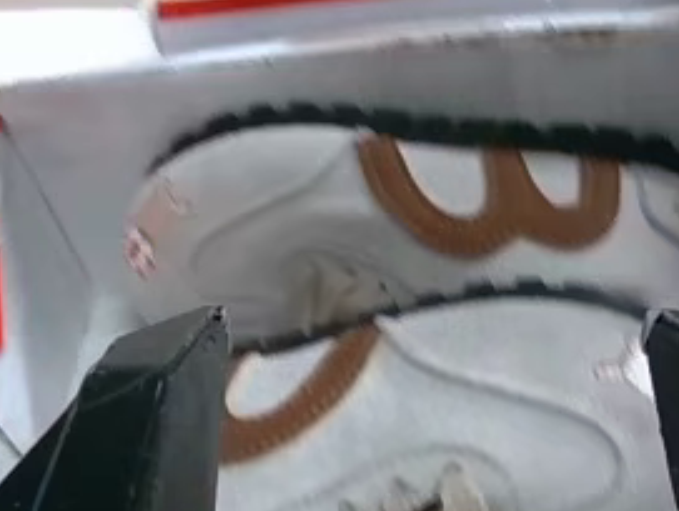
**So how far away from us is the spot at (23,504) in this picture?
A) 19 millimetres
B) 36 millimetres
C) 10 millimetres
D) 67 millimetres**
D

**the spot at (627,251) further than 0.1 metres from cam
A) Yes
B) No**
A

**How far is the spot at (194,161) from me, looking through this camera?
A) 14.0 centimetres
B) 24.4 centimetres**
B

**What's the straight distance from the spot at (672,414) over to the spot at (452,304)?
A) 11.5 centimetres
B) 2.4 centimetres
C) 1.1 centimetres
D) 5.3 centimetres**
A

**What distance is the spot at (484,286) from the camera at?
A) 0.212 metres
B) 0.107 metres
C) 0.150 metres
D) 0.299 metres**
A

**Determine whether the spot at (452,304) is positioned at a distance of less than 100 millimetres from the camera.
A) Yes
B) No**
B

